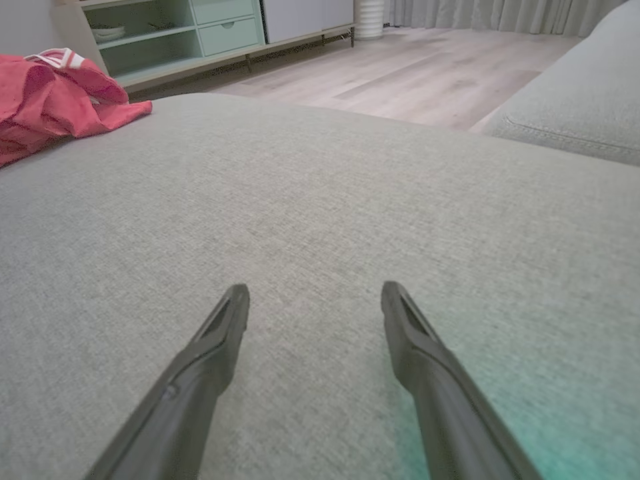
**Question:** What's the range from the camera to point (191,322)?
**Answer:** I'd estimate 0.118 m.

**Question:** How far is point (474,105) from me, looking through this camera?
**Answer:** Looks like 1.457 m.

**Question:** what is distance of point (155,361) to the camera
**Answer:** Estimated at 0.107 m.

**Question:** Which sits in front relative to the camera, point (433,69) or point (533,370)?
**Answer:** Point (533,370) is nearer the lens.

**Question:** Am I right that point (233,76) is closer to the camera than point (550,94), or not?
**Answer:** No.

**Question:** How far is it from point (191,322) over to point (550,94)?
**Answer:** Around 0.493 m, point to point.

